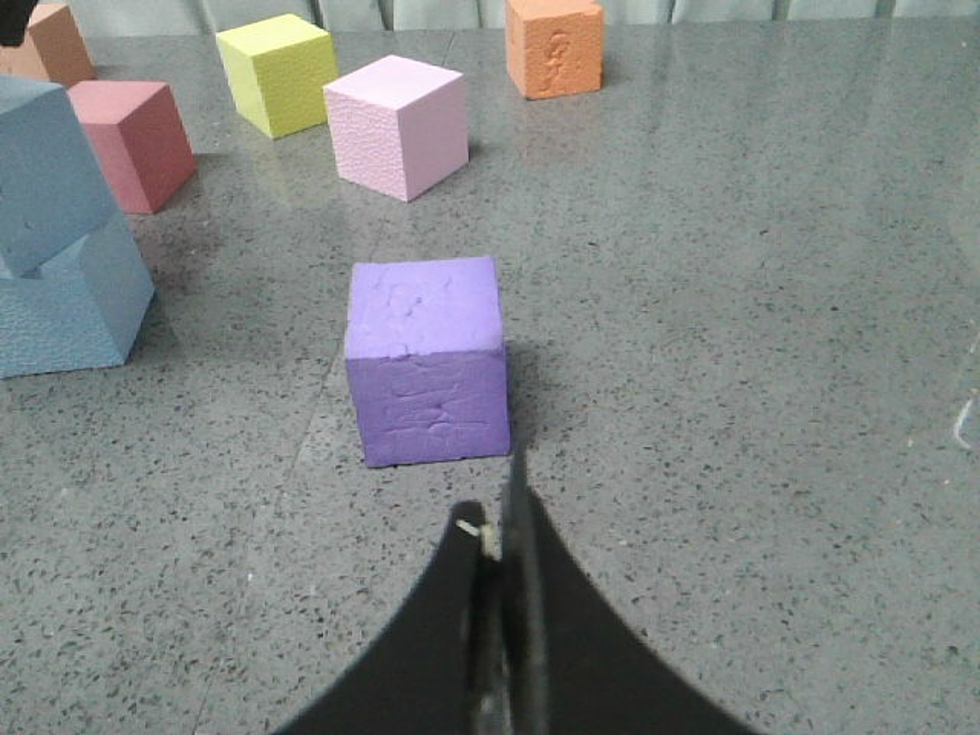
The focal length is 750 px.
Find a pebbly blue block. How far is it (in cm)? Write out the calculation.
Position in the image: (55, 198)
Edges: (58, 84), (58, 251)
Size in pixels = 251 - 84 = 167 px
Actual size ≈ 7.0 cm
Depth = focal length · actual size / size in pixels = 750 · 7.0 / 167 = 31.4 cm
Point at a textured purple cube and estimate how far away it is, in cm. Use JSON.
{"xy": [423, 351], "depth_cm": 26.9}
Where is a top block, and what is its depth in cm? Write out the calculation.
Position in the image: (553, 34)
Edges: (507, 49), (602, 49)
Size in pixels = 602 - 507 = 95 px
Actual size ≈ 7.2 cm
Depth = focal length · actual size / size in pixels = 750 · 7.2 / 95 = 56.8 cm
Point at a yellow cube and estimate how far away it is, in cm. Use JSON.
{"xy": [280, 60], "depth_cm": 51.5}
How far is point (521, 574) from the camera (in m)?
0.09
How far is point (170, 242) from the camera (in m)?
0.44
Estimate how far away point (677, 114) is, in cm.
53.9
